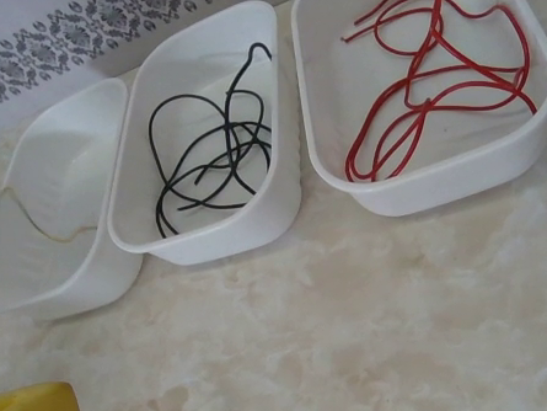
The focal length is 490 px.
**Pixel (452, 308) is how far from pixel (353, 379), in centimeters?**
8.0 centimeters

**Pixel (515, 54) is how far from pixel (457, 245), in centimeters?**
15.6 centimeters

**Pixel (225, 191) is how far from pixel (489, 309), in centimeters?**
25.2 centimeters

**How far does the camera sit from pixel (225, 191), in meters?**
0.449 meters

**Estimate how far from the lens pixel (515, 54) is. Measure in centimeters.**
35.2 centimeters

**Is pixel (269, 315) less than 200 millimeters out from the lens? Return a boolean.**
False

